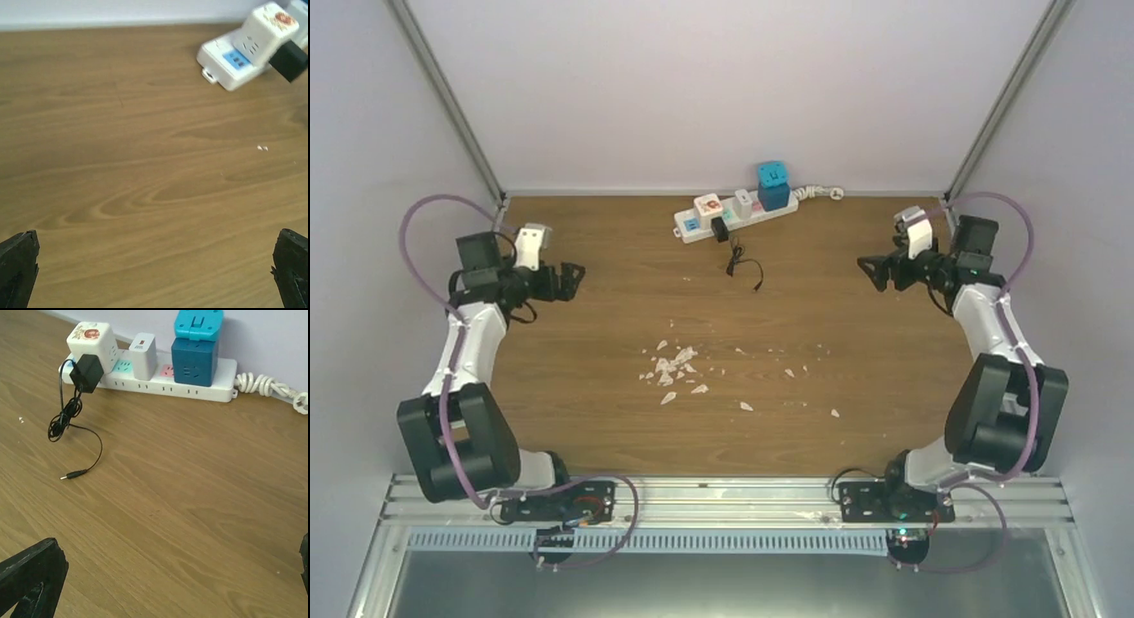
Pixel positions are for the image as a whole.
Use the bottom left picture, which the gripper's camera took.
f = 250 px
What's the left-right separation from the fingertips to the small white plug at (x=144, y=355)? 5.6 centimeters to the left
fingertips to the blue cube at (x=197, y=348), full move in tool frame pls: 2.0 centimeters to the right / 6.3 centimeters up / 30.4 centimeters forward
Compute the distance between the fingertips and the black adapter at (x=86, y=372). 34.5 centimeters
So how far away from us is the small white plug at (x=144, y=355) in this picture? 36.3 centimeters
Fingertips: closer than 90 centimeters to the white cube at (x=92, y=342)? yep
